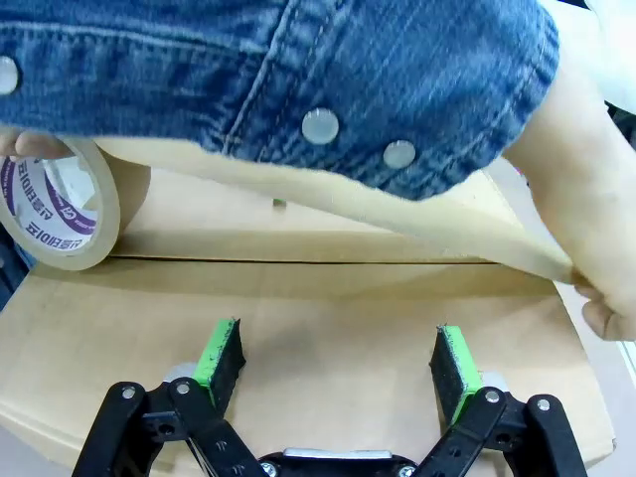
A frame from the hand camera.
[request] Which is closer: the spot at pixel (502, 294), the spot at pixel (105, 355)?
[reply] The spot at pixel (105, 355).
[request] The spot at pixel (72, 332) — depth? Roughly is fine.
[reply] Around 15 centimetres.
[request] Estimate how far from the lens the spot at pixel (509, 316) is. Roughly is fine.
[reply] Around 15 centimetres.
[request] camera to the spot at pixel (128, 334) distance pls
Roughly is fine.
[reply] Around 15 centimetres.
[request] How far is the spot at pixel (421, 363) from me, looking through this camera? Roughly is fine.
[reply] Around 14 centimetres.
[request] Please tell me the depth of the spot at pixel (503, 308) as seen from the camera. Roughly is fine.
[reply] Around 16 centimetres.
